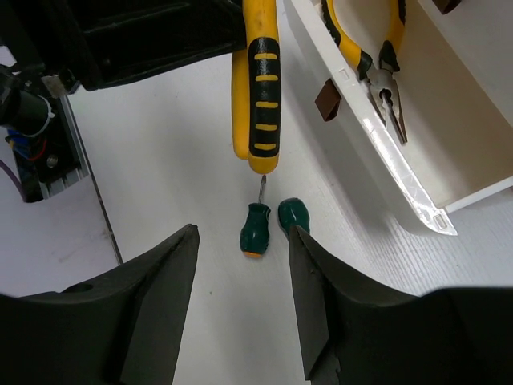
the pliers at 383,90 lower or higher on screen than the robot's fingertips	higher
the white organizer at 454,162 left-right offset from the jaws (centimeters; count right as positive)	17
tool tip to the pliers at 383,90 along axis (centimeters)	17
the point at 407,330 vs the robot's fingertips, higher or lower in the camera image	lower
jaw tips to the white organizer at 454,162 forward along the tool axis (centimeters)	11
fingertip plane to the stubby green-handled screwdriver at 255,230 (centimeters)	11
